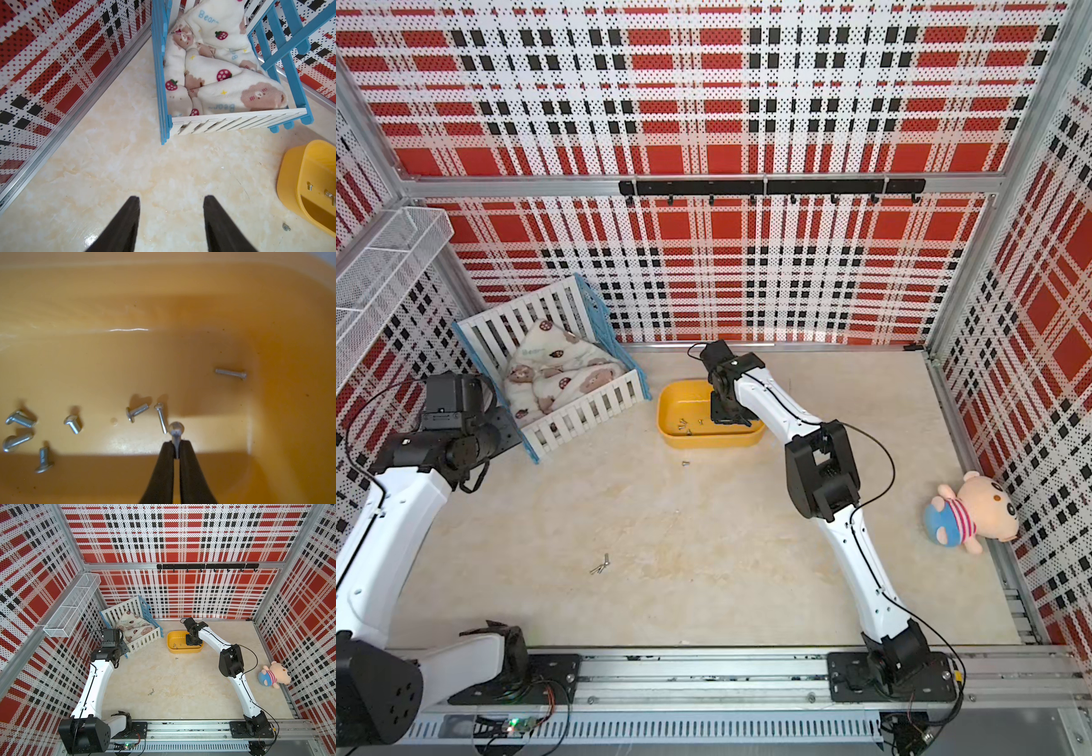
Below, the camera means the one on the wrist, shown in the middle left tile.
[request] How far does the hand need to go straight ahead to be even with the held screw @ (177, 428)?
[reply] ~2.3 cm
